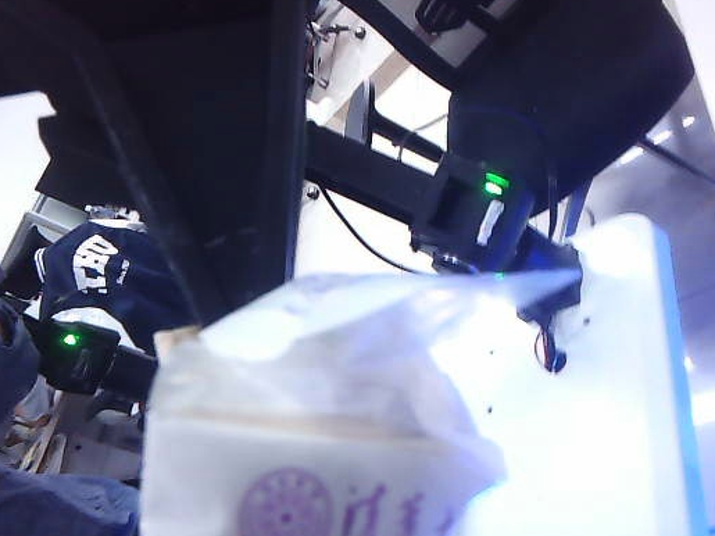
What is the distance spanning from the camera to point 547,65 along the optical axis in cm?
131.7

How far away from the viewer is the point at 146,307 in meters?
1.629

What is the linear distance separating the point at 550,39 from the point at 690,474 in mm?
1179

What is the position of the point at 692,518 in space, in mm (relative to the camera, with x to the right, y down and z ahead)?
(183, 137, 348)

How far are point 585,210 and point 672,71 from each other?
0.555 meters

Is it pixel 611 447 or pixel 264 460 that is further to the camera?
pixel 611 447

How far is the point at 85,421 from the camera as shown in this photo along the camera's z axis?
225.3cm

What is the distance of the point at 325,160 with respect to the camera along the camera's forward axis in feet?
1.436

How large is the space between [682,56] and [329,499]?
1.200m

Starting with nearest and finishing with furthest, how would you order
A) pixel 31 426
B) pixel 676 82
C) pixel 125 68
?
pixel 125 68 < pixel 676 82 < pixel 31 426

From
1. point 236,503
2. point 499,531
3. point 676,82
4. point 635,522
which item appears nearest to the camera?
point 236,503

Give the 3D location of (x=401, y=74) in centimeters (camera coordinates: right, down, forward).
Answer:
(19.2, -83.8, 273.2)

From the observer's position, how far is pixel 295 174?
0.358 ft

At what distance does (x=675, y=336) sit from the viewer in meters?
0.414

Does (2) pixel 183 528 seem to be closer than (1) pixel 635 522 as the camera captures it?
Yes

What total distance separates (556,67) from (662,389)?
1042 mm

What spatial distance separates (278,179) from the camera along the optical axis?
10.7 cm

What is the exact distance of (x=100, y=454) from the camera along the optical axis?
221.3 cm

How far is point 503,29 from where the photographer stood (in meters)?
1.556

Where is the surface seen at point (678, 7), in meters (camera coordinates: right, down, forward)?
(0.271, -0.220, 0.536)

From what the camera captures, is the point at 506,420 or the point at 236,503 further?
the point at 506,420

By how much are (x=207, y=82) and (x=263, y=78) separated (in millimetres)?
10
